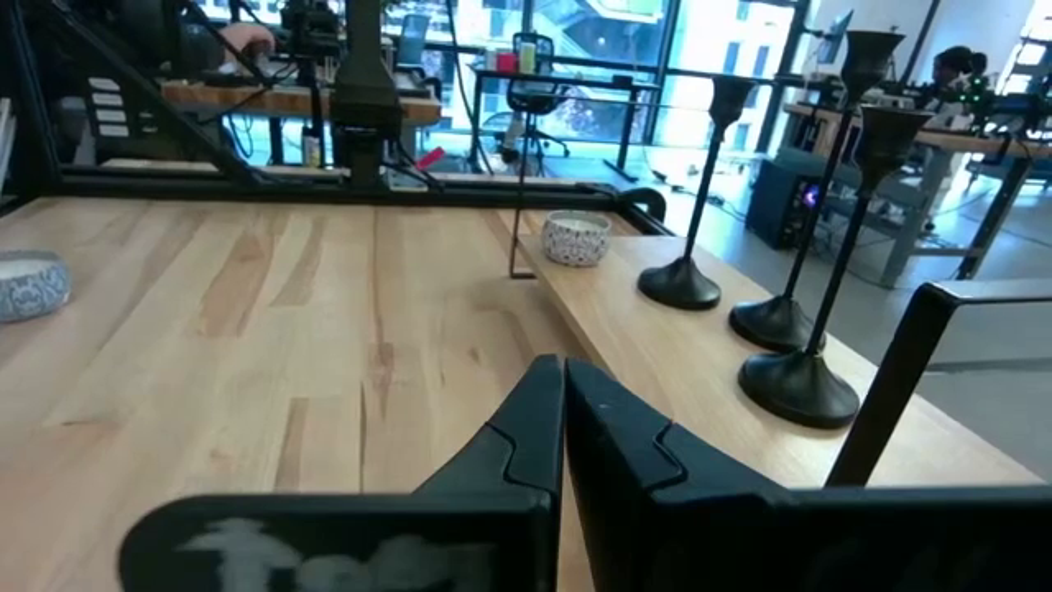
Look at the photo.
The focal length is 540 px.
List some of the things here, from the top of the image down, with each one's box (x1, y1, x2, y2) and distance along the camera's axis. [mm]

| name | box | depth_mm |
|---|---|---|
| black candlestick holder | [730, 31, 904, 352] | 377 |
| black standing desk | [468, 67, 659, 183] | 3987 |
| black candlestick holder | [638, 76, 754, 311] | 428 |
| black candlestick holder | [738, 107, 932, 429] | 309 |
| black computer tower | [746, 160, 819, 250] | 3383 |
| speckled ceramic bowl | [542, 210, 611, 266] | 461 |

